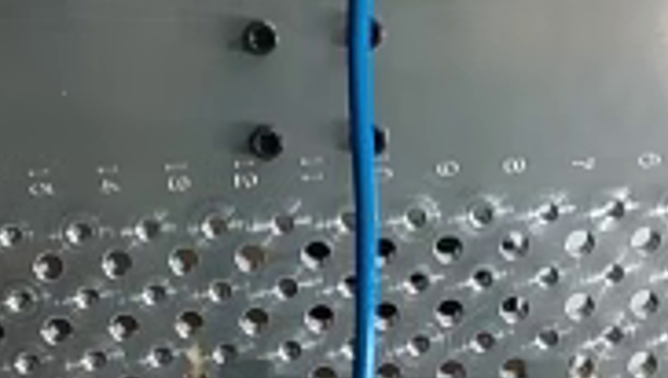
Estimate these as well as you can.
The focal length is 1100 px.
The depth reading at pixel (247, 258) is 13.2 inches.
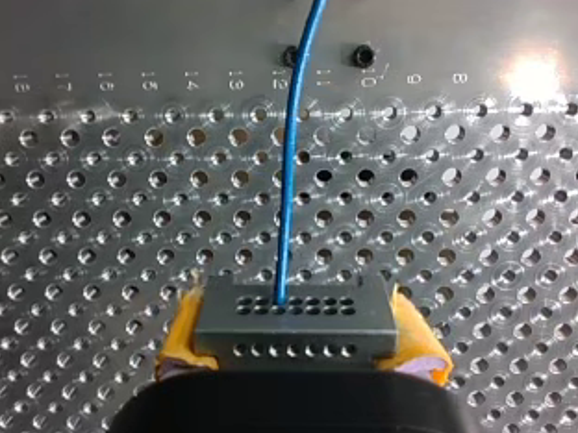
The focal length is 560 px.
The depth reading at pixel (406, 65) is 9.9 inches.
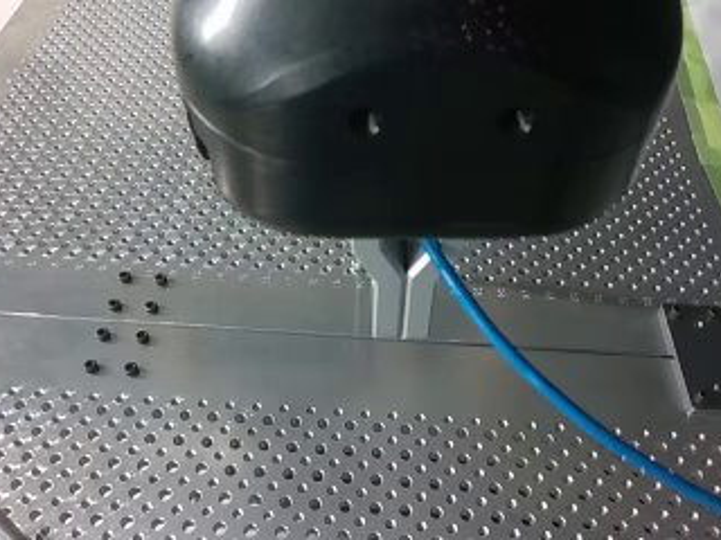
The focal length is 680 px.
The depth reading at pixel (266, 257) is 23.5 inches.
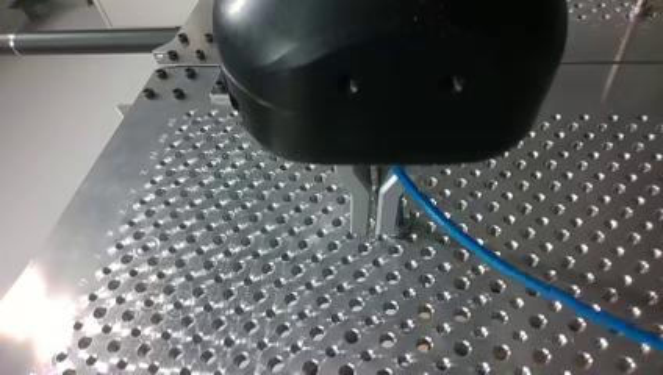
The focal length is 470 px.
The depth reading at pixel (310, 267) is 11.9 inches.
